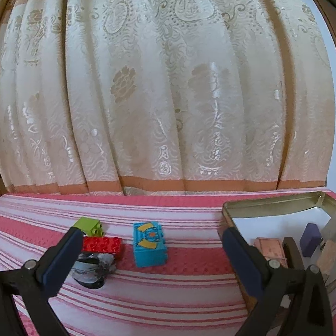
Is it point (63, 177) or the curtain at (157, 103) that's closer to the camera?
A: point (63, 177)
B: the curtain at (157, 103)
B
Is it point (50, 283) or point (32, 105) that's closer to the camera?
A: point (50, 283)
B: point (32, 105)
A
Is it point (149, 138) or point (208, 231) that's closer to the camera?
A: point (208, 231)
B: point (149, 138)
A
